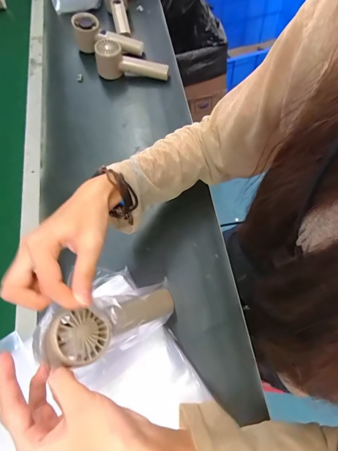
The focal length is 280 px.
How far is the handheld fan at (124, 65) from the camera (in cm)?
61.8
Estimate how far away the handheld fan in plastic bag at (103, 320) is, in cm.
30.5
